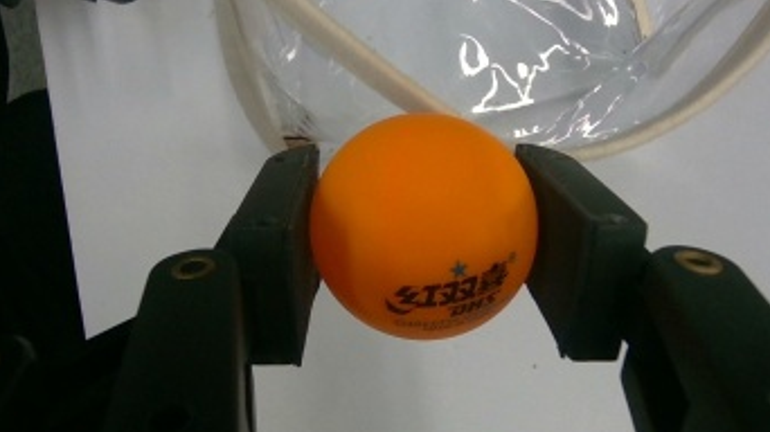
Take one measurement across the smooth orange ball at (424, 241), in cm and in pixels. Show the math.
Real span: about 4.3 cm
Endpoints: (424, 113), (424, 338)
Span in the image = 338 - 113 = 225 px
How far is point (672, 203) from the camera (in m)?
0.297
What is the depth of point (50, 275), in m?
0.437
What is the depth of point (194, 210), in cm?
32.9
